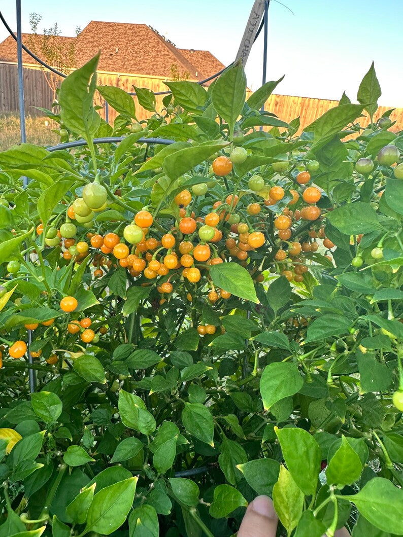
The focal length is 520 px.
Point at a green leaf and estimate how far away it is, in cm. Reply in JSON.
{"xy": [80, 100], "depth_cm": 32.0}
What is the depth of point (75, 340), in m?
0.45
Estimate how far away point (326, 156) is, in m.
0.38
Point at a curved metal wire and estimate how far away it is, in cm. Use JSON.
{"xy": [108, 141], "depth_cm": 41.0}
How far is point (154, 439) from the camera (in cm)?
36.8
